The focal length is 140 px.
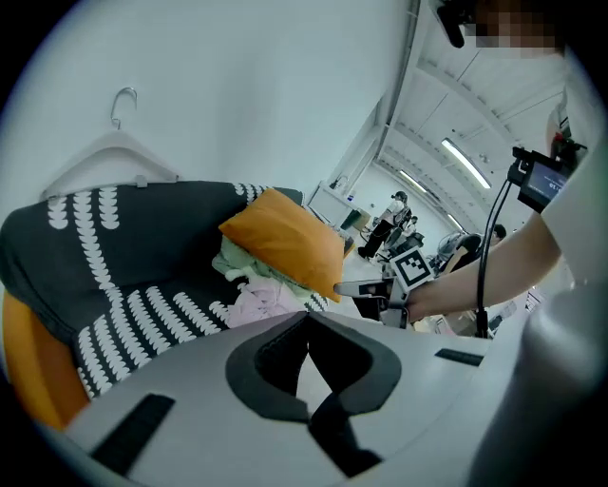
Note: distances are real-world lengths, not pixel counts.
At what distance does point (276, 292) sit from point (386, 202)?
5.06m

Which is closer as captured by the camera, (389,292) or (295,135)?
(389,292)

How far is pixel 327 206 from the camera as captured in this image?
1.47 meters

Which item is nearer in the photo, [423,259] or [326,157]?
[423,259]

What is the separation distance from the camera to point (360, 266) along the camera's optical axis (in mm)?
2290

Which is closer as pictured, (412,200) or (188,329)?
(188,329)

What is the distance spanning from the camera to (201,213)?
0.42 m

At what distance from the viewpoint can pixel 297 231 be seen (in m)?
0.53

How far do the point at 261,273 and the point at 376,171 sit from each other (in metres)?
5.09

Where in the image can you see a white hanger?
(114,157)

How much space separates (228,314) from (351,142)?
1845mm

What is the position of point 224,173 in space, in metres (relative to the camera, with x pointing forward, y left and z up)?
(0.465, 0.298, 0.264)

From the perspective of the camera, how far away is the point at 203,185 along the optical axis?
40.2 centimetres

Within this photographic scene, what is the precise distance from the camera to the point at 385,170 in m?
4.07

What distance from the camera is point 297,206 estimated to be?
64.5 cm

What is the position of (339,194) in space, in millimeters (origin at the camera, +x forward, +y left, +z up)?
(1396, -357, 507)

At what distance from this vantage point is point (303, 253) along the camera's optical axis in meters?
0.51

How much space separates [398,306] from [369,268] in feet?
7.91
